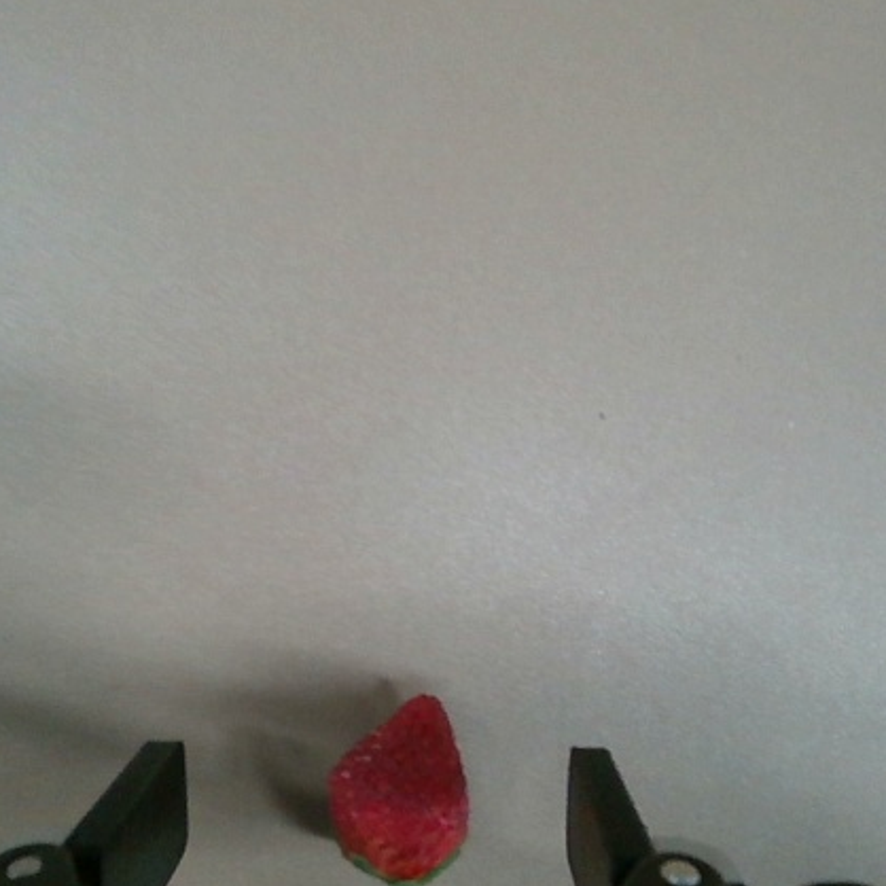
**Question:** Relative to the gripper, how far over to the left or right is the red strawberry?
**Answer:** right by 0.5cm

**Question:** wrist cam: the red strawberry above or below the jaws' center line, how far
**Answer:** up by 0.3cm

